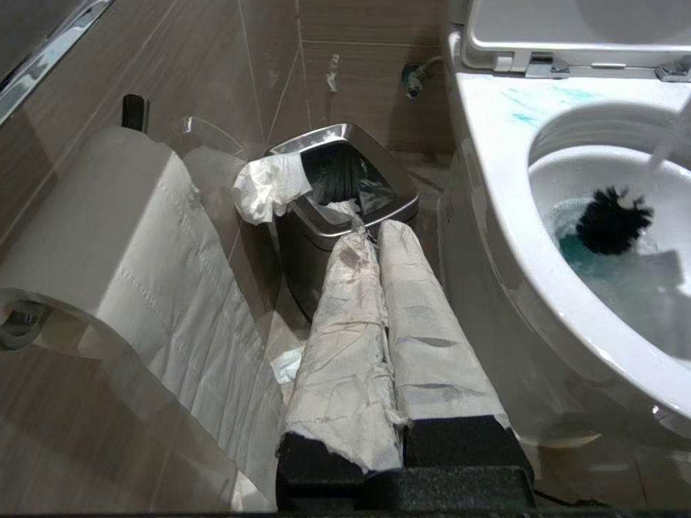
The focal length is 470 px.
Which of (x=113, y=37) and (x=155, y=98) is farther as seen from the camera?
(x=155, y=98)

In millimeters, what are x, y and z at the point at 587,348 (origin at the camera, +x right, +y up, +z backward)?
(204, -76, -403)

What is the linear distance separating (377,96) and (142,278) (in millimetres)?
990

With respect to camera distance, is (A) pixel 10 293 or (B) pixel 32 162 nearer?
(A) pixel 10 293

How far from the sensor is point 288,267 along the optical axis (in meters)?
0.815

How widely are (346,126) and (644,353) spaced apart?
0.551 meters

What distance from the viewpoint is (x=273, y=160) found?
70.2cm

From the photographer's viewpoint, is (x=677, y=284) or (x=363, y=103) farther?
(x=363, y=103)

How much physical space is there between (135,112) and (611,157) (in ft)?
2.081

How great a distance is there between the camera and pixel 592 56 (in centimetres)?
62.2

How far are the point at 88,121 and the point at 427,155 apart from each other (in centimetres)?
100.1

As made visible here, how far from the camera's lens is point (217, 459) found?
2.203 feet

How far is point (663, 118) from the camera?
613 millimetres

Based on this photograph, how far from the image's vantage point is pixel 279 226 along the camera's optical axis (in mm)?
745

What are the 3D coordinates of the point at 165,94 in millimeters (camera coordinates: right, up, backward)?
(-168, 153, -432)

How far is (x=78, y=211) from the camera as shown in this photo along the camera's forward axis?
0.216m

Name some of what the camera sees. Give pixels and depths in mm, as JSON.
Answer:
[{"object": "cleaner", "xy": [577, 252], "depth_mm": 702}]

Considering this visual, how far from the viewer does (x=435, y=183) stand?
1.174 metres
